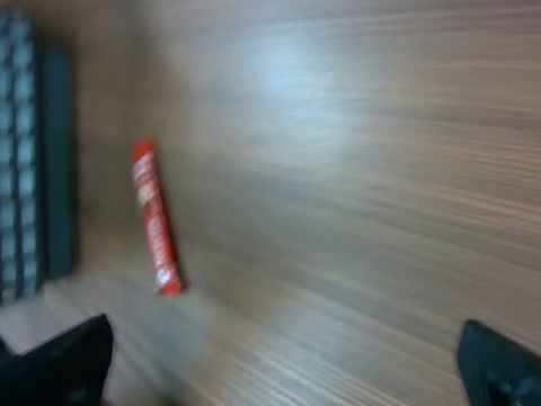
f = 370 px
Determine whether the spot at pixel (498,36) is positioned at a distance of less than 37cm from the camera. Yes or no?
Yes
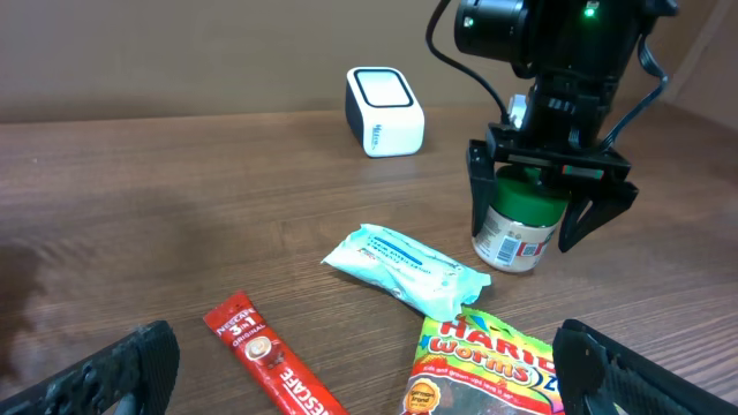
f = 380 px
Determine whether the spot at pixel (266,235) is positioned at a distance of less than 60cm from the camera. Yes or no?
Yes
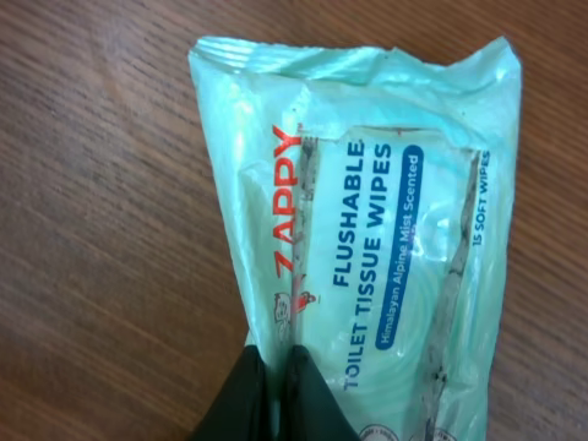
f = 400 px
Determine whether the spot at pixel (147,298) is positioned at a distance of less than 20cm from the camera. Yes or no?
Yes
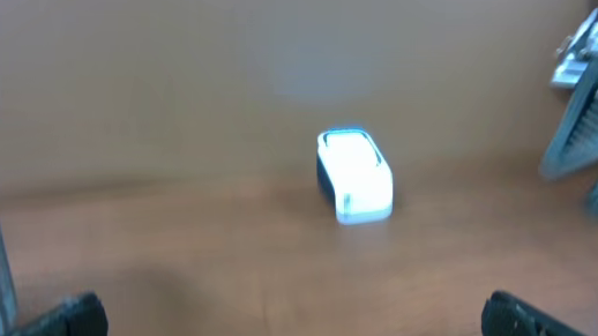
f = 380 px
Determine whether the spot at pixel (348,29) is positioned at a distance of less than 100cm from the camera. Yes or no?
Yes
